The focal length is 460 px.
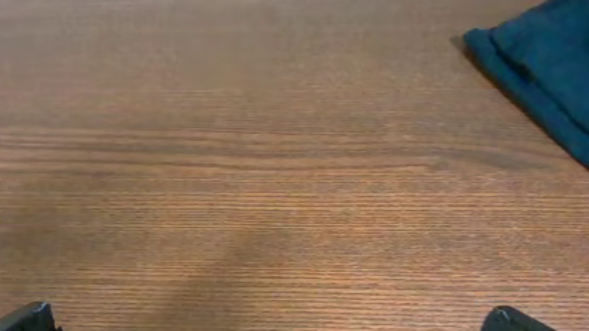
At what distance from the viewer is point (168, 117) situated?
0.295 meters

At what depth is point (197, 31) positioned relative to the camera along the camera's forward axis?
1.164 ft

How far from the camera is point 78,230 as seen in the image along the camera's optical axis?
24.0cm

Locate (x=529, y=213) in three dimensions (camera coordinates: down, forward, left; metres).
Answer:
(0.026, 0.253, -0.126)

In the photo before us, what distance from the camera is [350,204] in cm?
25.4

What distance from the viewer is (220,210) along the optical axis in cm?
25.1

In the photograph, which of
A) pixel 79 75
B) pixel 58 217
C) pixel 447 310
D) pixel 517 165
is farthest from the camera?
pixel 79 75

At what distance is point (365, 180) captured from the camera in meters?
0.265

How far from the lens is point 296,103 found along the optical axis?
30.4cm

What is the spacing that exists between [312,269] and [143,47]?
0.221m

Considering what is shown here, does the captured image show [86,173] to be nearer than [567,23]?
Yes

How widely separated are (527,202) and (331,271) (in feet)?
0.384

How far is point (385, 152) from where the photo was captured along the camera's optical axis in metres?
0.278

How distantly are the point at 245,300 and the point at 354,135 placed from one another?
12.3 centimetres

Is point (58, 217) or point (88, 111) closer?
point (58, 217)

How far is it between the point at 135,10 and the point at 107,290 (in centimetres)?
24.9

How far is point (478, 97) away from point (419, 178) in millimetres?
85

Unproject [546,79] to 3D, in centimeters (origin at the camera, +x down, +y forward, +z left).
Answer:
(-5.7, 31.3, -16.7)

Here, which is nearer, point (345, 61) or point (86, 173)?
point (86, 173)

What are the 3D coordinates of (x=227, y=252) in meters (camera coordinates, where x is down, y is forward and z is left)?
(0.045, 0.234, 0.035)

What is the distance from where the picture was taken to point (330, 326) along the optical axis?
212mm

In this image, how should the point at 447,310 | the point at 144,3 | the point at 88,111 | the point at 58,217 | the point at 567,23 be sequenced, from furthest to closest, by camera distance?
the point at 144,3
the point at 567,23
the point at 88,111
the point at 58,217
the point at 447,310

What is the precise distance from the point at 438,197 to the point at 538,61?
0.458ft
